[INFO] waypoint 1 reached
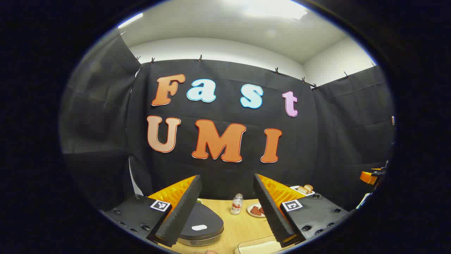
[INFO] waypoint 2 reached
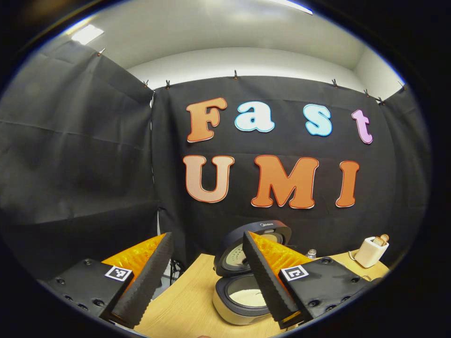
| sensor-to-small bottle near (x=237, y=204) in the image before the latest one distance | 521 millimeters |
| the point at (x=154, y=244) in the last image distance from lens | 110 millimeters |
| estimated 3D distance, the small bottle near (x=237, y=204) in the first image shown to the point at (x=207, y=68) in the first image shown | 1165 millimeters |
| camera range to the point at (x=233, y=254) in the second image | 293 millimeters |
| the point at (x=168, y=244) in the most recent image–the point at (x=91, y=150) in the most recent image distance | 648 millimeters |
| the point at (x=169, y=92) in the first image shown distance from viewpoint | 806 millimeters |
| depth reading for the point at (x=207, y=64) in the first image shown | 849 millimeters |
